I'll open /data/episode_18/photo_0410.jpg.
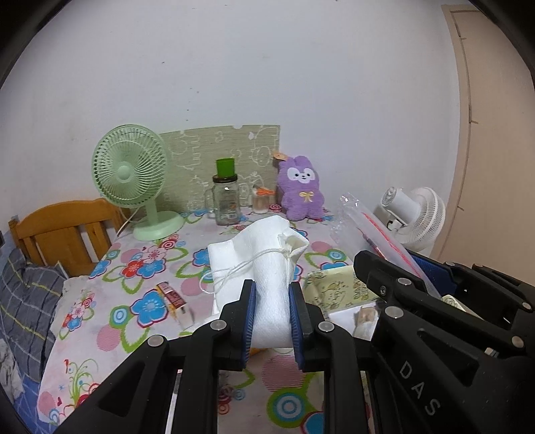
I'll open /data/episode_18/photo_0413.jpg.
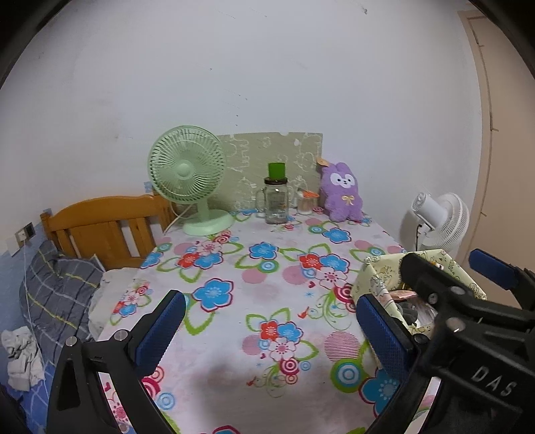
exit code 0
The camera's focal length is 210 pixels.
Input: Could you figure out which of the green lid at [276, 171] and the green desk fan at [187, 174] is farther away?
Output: The green lid lies farther out.
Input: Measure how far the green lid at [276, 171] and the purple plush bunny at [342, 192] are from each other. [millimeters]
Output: It comes to 227 mm.
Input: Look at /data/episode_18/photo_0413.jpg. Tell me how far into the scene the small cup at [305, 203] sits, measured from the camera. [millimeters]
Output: Looks like 686 mm.
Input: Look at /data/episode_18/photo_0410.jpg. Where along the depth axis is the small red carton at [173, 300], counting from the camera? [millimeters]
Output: Looks like 266 mm.
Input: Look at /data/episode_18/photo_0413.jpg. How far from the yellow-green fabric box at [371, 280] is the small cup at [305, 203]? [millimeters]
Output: Approximately 457 mm.
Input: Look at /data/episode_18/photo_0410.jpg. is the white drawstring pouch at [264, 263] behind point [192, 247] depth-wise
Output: No.
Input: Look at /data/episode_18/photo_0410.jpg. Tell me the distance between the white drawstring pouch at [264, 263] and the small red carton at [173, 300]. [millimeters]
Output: The distance is about 215 mm.
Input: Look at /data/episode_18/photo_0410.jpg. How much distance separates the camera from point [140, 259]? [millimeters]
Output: It's roughly 430 mm from the lens.
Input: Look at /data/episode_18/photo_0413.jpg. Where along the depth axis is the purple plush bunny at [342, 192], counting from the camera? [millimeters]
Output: Depth: 635 mm.
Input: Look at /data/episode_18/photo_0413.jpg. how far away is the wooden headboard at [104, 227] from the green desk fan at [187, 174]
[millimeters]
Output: roughly 598 mm
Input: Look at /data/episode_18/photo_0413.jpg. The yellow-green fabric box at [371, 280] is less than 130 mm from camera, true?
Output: No.
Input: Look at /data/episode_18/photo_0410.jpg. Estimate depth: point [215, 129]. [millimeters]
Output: I'd estimate 579 mm.
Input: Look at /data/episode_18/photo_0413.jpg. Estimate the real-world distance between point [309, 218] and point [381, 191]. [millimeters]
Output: Close to 377 mm.
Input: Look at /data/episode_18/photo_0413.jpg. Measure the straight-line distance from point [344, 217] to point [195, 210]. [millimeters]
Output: I'd say 539 mm.
